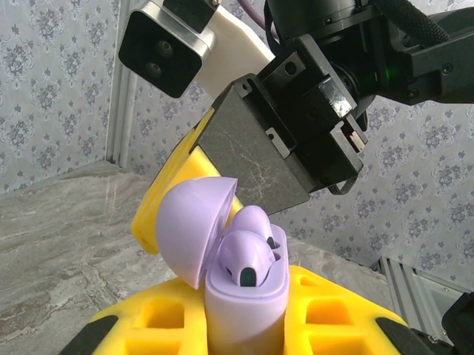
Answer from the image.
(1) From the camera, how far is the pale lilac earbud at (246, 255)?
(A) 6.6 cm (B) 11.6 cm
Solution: (A)
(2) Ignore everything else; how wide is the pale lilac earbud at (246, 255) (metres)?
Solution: 0.013 m.
